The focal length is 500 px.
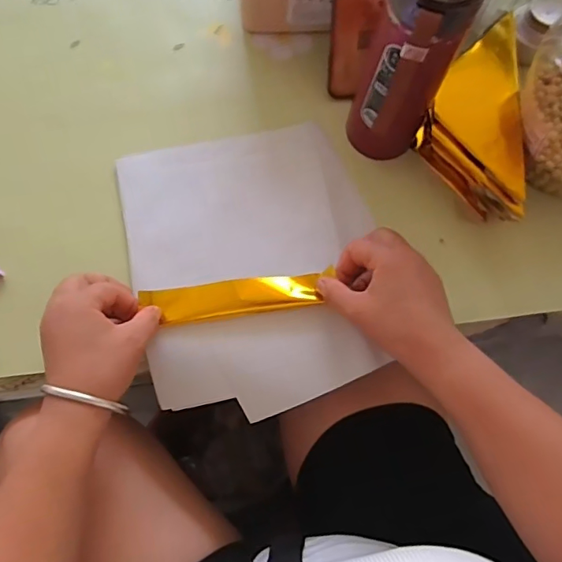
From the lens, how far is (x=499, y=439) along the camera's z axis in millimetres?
353

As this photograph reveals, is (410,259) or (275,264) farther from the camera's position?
(275,264)

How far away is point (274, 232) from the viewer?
471 mm

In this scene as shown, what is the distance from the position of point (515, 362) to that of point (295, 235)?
2.618 ft

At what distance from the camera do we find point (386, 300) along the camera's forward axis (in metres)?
0.382

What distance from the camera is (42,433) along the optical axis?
339 mm

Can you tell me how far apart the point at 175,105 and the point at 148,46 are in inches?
2.71

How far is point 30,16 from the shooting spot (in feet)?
1.748

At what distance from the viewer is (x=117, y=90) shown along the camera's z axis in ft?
1.722

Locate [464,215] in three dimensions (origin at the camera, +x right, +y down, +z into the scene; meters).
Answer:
(0.174, -0.062, 0.487)

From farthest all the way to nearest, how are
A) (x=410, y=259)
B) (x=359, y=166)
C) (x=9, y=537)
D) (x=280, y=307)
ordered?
(x=359, y=166) → (x=280, y=307) → (x=410, y=259) → (x=9, y=537)

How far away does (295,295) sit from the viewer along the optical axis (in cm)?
44.3

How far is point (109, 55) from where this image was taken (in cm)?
53.1

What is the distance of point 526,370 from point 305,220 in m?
0.802

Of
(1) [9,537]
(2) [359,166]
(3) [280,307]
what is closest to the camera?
(1) [9,537]

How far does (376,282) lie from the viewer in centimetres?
39.2

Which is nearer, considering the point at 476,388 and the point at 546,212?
the point at 476,388

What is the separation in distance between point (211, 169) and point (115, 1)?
0.229 m

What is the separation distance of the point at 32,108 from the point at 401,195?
0.385 meters

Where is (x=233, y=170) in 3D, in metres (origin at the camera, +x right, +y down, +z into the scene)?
(-0.046, -0.104, 0.479)

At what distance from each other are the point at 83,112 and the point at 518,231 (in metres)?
0.447

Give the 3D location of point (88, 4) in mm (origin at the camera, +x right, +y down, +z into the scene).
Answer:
(-206, -295, 541)

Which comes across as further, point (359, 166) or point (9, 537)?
point (359, 166)
